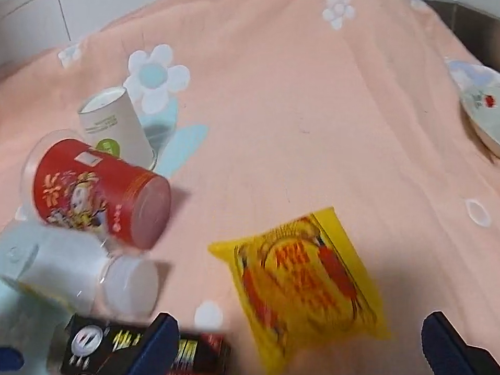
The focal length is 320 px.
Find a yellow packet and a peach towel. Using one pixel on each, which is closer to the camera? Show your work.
Yellow packet: pixel (304, 284), depth ~ 16.5 cm
Peach towel: pixel (351, 123), depth ~ 30.4 cm
Compare the depths: 16.5 < 30.4
Closer: yellow packet
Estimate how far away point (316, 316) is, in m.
0.15
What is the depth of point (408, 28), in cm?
30.4
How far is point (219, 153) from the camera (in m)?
0.30
